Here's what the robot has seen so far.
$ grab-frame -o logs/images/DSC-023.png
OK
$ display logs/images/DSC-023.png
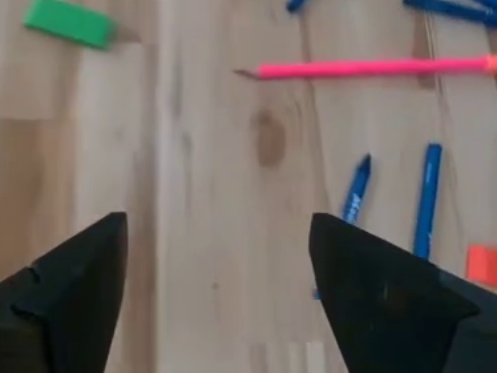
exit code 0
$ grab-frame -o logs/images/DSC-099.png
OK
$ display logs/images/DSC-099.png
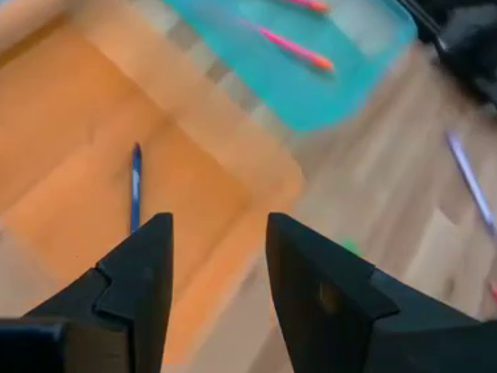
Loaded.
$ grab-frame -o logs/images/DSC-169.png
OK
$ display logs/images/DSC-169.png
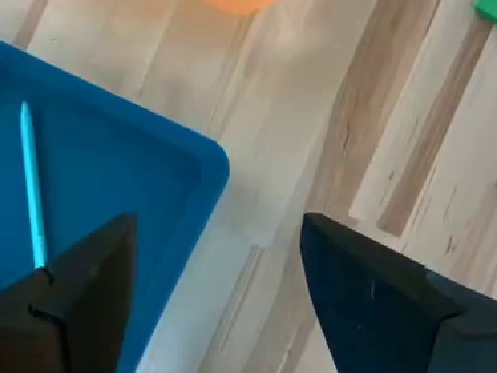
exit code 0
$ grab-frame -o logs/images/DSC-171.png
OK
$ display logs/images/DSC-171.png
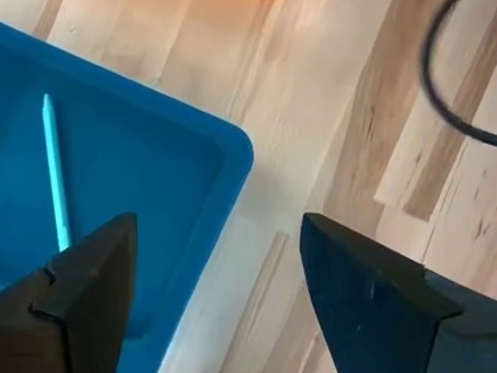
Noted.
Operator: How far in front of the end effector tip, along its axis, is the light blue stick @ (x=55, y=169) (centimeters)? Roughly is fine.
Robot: 19 centimeters.
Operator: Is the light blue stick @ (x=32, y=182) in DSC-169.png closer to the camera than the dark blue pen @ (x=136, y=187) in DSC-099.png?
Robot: Yes.
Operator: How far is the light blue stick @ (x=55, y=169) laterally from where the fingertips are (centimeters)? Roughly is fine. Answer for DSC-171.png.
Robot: Left by 11 centimeters.
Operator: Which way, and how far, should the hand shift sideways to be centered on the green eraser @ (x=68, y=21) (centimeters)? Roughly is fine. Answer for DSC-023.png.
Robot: Left by 8 centimeters.
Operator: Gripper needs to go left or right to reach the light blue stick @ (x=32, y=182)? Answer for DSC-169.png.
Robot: Left.
